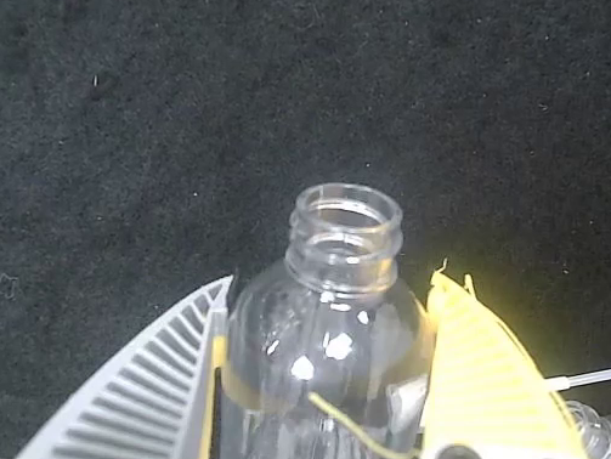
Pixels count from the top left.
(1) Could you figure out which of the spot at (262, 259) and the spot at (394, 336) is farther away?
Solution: The spot at (262, 259) is more distant.
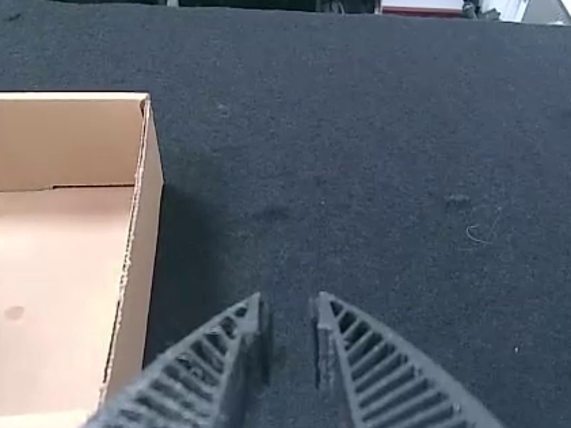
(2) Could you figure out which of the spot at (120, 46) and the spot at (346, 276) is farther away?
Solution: The spot at (120, 46) is more distant.
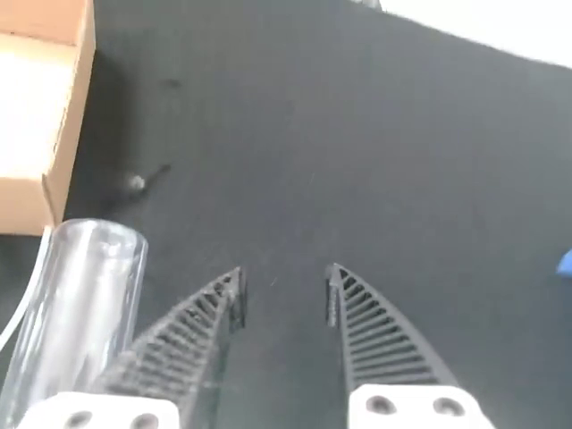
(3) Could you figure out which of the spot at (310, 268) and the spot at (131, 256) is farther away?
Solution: The spot at (310, 268) is more distant.
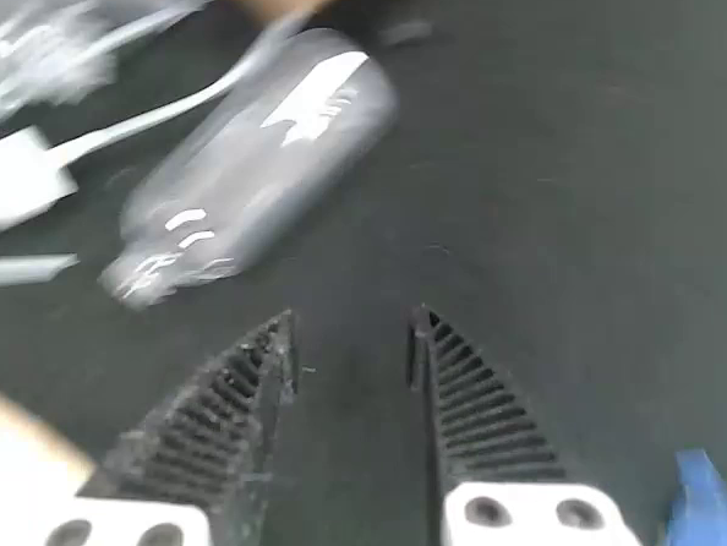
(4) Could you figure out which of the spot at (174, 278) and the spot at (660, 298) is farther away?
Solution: The spot at (660, 298) is more distant.
